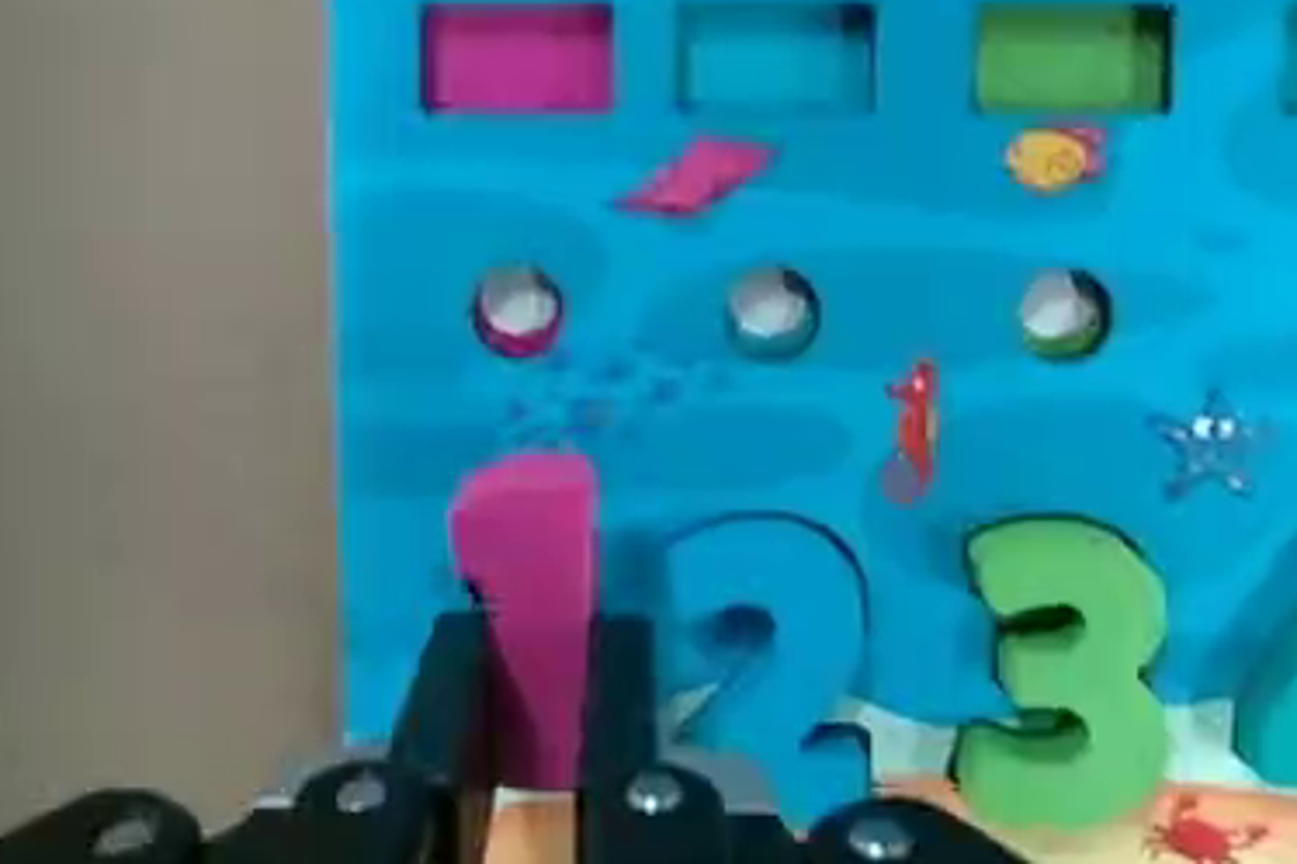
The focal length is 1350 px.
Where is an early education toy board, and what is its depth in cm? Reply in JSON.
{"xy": [1111, 345], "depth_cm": 17.4}
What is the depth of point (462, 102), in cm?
17.6
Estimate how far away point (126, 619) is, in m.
0.187
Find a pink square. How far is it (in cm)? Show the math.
Position in the image: (494, 57)
Endpoints: (424, 58), (612, 58)
Apparent size = 612 - 424 = 188 px
Physical size: about 2.4 cm
Depth = focal length * physical size / apparent size = 1350 * 2.4 / 188 = 17.2 cm
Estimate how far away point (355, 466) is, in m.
0.180
